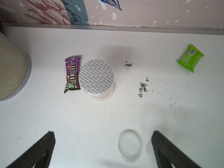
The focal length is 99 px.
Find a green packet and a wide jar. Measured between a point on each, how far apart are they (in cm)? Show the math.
Green packet: pixel (190, 58), depth ≈ 33.0 cm
Wide jar: pixel (96, 77), depth ≈ 22.8 cm
Difference in the image plane ≈ 31.4 cm
Depth difference = 33.0 − 22.8 = 10.2 cm
Straight-line distance = √(difference in the image plane² + depth difference²) = √(31.4² + 10.2²) = 33.0 cm
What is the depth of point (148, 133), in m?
0.294
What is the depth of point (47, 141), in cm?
8.3
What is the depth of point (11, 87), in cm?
34.1
